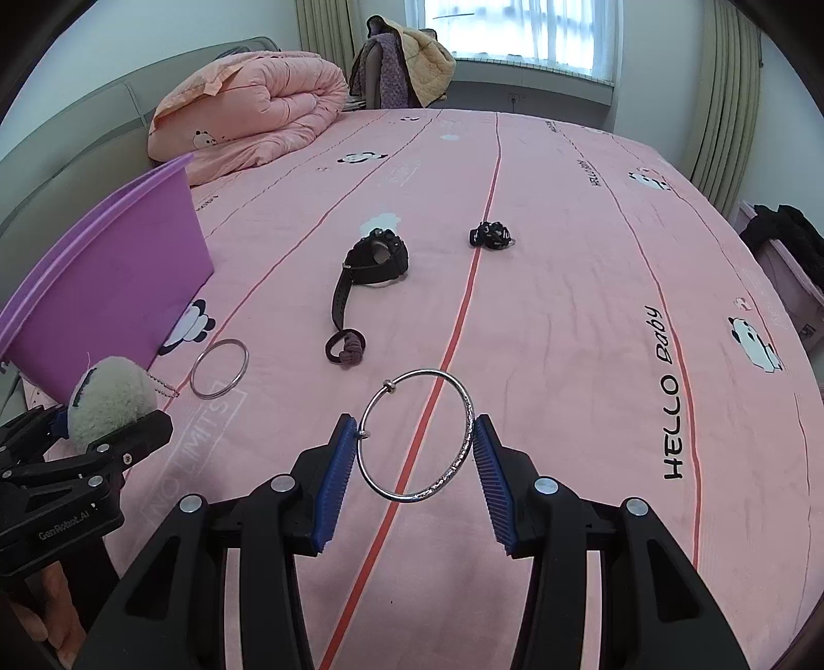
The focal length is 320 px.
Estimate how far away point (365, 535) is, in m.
0.178
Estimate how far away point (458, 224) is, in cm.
41.7
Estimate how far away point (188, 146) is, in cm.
71.1
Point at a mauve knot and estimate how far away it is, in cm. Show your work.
Position in the image: (353, 352)
Opposite edges: (350, 333), (350, 365)
Apparent size = 365 - 333 = 32 px
Physical size: about 2.8 cm
Depth = focal length * physical size / apparent size = 320 * 2.8 / 32 = 28.0 cm
